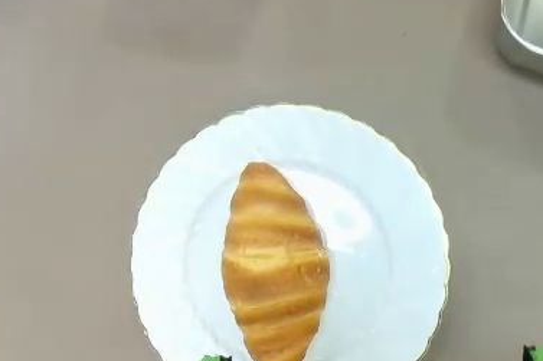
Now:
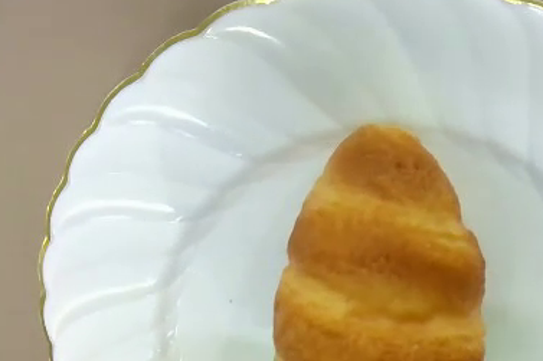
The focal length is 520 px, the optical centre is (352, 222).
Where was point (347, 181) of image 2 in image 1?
[246, 178]
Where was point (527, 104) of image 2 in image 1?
[315, 142]
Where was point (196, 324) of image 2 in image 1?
[200, 259]
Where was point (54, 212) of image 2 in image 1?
[139, 214]
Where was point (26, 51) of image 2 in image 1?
[123, 154]
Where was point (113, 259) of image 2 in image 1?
[164, 232]
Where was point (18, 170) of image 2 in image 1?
[118, 206]
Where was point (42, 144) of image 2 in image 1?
[131, 193]
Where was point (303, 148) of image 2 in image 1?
[236, 175]
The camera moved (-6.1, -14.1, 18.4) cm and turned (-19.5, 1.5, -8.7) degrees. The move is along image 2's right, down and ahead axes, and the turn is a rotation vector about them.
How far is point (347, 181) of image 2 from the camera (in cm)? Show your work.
In image 1: (246, 178)
Lens distortion: small
With the camera's turn undone = (246, 178) rotated by (19.5, -1.5, 8.7) degrees = (244, -33)
Disparity in y = -33 - 181 = -214 px
Pixels from centre = -33 - 222 = -255 px
Depth = (focal length * move down - pixels from centre * move ahead) / disparity = (520 * (-14.1) - (-255) * 18.4) / (-214) = (-7332 - (-4692)) / (-214) = -2640 / (-214) = 12.3 cm
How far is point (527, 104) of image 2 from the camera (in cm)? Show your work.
In image 1: (315, 142)
Lens distortion: too large to triangulate
Depth: about 12.6 cm
